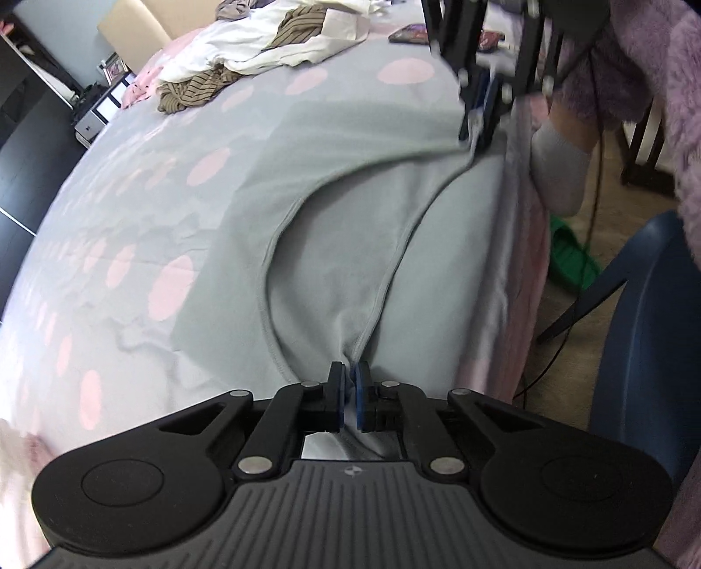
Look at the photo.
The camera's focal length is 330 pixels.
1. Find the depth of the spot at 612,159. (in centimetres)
About 69.6 cm.
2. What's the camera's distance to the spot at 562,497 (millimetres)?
About 41 mm.
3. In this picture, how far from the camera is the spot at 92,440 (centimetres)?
About 25.0 cm.
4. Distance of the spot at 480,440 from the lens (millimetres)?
About 69 mm.
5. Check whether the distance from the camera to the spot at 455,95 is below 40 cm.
Yes.
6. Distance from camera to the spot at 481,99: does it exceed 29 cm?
No.
